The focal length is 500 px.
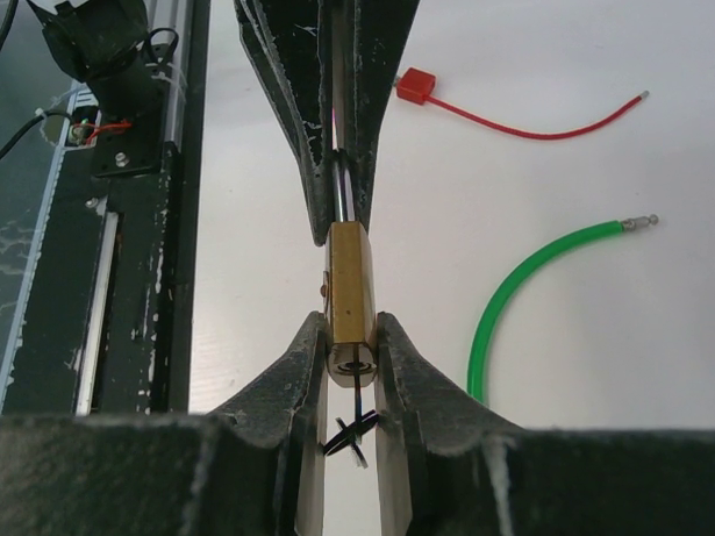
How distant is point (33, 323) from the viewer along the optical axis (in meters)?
0.430

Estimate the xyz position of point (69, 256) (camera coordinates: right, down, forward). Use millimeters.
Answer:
(-267, -11, 463)

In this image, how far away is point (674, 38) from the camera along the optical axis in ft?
1.823

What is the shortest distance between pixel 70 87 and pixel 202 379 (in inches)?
16.25

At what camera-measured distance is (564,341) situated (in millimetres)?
392

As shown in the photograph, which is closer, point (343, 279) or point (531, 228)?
point (343, 279)

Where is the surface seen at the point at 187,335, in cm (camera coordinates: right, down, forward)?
(-14.4, 5.7, 42.6)

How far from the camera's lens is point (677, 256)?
0.421 meters

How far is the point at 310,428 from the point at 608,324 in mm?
384

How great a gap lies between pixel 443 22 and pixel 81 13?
38.9cm

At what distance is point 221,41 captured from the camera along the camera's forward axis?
61.6 cm

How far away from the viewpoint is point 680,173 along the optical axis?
1.518ft

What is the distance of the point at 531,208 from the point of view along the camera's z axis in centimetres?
45.6

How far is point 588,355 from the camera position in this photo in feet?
1.262

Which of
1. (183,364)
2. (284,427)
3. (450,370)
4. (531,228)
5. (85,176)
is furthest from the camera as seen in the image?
(85,176)

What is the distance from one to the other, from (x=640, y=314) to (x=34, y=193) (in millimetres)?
574

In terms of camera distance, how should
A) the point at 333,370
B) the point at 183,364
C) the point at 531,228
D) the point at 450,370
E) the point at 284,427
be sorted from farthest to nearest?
the point at 531,228 → the point at 183,364 → the point at 450,370 → the point at 333,370 → the point at 284,427

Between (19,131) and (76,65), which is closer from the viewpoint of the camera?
(76,65)

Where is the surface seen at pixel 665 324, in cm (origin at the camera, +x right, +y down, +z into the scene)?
(24.4, 4.5, 39.2)

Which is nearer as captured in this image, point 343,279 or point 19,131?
point 343,279

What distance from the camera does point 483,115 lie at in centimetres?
51.9

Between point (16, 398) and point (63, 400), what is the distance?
40 mm

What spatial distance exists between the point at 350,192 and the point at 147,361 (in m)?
0.335
